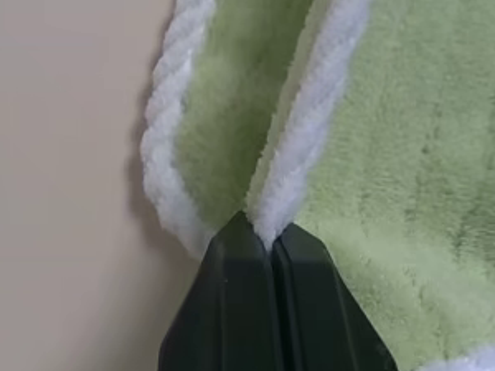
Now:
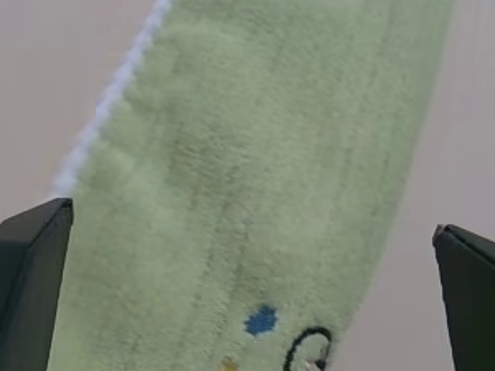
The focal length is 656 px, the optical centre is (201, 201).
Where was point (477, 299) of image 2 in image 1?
on the gripper
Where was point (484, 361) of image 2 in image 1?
on the gripper
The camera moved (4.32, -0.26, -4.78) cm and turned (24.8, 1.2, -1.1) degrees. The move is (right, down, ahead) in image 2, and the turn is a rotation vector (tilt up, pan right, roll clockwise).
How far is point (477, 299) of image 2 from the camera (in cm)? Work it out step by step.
In image 1: it moves with the camera, so can't triangulate
Estimated depth ≈ 10.7 cm
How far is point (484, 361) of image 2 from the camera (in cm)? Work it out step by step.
In image 1: it moves with the camera, so can't triangulate
Estimated depth ≈ 10.3 cm
